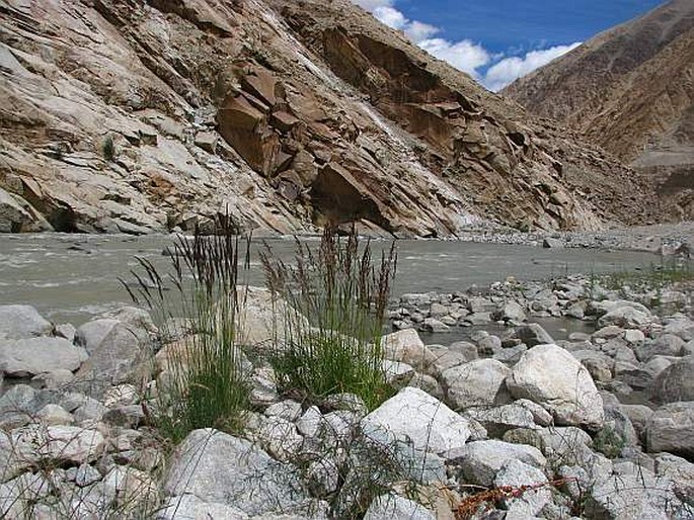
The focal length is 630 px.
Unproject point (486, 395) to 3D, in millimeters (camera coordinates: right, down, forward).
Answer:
(868, 840, 3941)

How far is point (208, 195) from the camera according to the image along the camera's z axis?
22141 mm

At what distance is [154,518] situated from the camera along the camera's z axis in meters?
2.16

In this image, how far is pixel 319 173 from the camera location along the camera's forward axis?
28047 millimetres

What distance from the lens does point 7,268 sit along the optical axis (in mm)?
11461

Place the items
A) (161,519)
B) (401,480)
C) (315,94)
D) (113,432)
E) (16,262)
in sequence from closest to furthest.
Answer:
(161,519) < (401,480) < (113,432) < (16,262) < (315,94)

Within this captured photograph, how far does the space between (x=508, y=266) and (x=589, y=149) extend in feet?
135

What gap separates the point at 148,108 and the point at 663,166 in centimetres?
5515

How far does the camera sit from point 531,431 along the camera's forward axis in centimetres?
322

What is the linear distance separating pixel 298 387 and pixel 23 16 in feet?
77.5

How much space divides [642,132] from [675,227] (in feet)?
125

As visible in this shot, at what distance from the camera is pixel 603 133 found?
3044 inches

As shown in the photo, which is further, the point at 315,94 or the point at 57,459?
the point at 315,94

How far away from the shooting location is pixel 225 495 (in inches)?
96.7

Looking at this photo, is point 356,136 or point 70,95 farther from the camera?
point 356,136

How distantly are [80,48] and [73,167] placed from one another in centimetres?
678

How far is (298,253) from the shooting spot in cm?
374

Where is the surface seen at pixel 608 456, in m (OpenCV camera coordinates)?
(1.34, 1.01, 3.26)

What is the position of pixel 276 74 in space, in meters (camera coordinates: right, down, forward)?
(-3.37, -8.84, 30.19)

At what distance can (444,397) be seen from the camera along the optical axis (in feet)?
13.3

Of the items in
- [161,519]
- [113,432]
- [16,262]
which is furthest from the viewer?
[16,262]

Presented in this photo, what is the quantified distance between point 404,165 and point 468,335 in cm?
2627

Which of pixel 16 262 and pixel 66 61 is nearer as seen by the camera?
pixel 16 262
